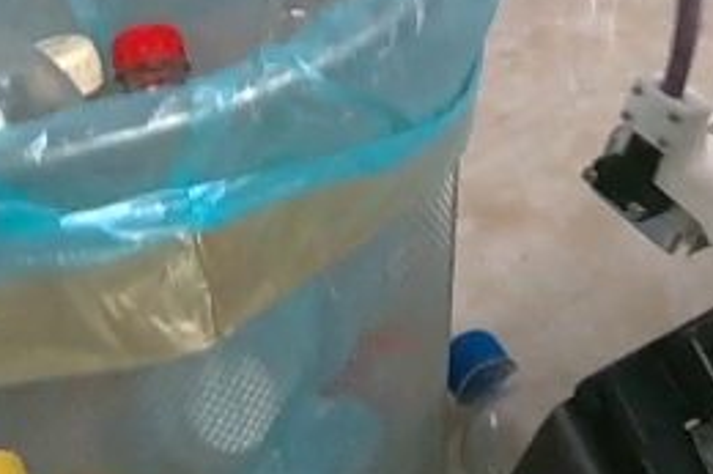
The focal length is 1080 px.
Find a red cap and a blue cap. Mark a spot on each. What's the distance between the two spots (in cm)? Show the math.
Red cap: pixel (154, 42), depth ~ 45.5 cm
Blue cap: pixel (484, 365), depth ~ 47.9 cm
Gap in the image plane ~ 19.8 cm
Depth gap = 47.9 - 45.5 = 2.4 cm
Total distance = sqrt(gap in the image plane**2 + depth gap**2) = sqrt(19.8**2 + 2.4**2) = 19.9 cm
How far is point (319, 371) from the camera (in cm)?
32.0
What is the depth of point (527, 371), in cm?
52.1
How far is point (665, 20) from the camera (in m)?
0.78
